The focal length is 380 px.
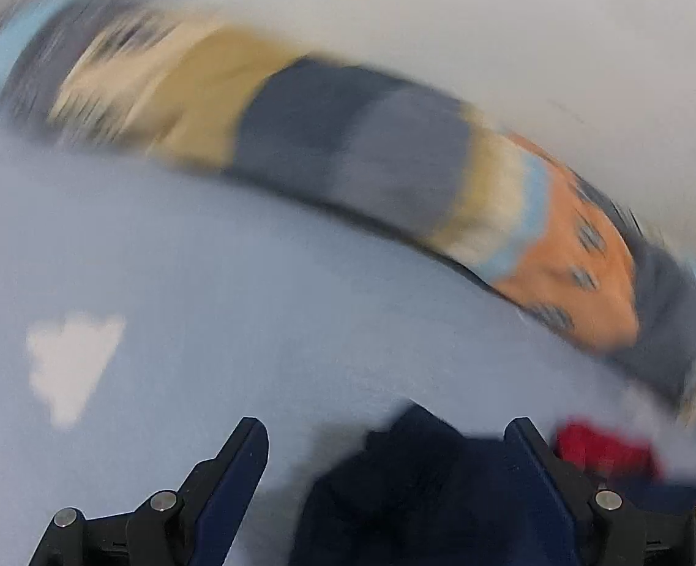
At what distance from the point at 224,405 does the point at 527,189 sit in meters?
0.362

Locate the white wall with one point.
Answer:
(513, 5)

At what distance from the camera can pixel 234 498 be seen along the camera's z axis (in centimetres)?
8.1

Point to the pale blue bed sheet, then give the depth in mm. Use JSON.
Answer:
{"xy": [145, 256], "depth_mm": 292}

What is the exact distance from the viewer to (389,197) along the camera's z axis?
0.345m

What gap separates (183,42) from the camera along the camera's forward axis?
1.124ft

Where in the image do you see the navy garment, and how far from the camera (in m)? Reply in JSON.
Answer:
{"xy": [427, 556], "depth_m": 0.179}

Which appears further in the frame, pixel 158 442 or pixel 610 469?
pixel 610 469

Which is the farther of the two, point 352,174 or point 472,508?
point 352,174

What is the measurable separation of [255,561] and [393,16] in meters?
0.875

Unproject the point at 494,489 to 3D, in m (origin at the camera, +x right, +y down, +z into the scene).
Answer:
(0.102, 0.145, 0.224)

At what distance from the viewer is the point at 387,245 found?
0.413 m

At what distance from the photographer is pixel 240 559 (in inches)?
6.22

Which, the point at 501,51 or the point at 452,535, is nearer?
the point at 452,535

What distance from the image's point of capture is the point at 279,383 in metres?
0.253

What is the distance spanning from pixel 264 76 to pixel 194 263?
0.204 m

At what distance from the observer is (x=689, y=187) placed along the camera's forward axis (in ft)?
2.263

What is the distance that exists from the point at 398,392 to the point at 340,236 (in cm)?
18.2

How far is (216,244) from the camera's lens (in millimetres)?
329

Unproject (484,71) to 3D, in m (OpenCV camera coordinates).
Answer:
(0.278, -0.467, 0.688)
